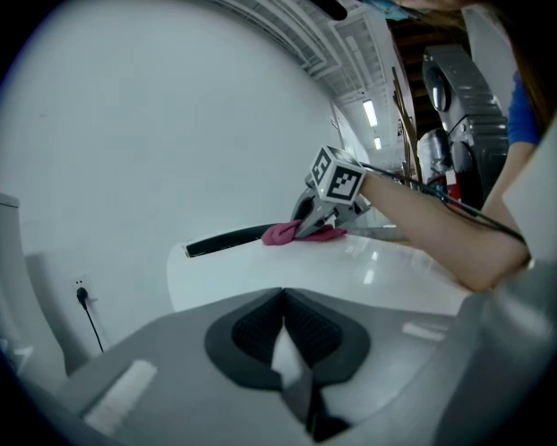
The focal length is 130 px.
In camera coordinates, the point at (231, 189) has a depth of 577 mm.
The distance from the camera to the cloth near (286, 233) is 282 mm.
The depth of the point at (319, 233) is 298 mm.
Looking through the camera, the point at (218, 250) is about 270 mm away.
